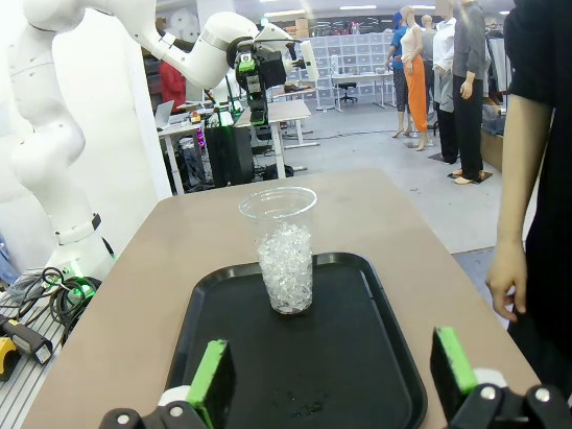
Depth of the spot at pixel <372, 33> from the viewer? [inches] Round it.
The depth is 223 inches.
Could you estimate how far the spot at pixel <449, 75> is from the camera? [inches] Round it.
Maybe 130 inches.
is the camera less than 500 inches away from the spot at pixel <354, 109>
yes
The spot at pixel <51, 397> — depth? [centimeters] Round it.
The depth is 37 centimeters.
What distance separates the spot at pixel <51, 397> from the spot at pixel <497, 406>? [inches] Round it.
About 19 inches, straight-line.
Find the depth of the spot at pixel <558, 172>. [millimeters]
Around 379 millimeters.
